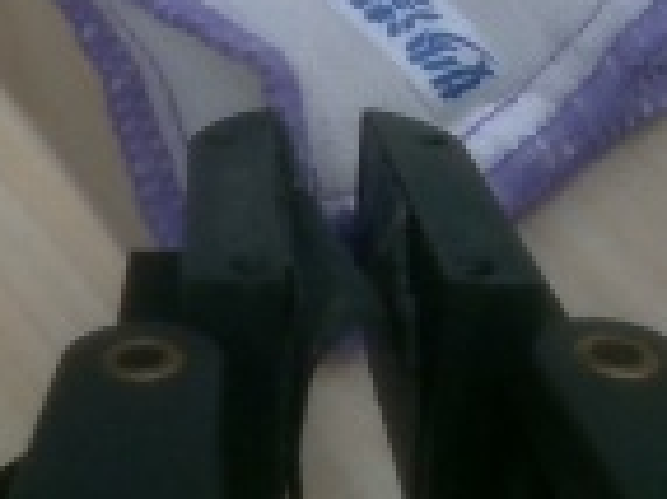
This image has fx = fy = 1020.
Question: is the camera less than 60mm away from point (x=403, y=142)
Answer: no

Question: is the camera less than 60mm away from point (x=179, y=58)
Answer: no

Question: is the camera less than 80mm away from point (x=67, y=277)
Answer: no

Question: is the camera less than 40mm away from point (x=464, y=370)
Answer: no

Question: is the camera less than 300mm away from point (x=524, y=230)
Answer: yes

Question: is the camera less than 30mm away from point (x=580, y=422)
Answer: no

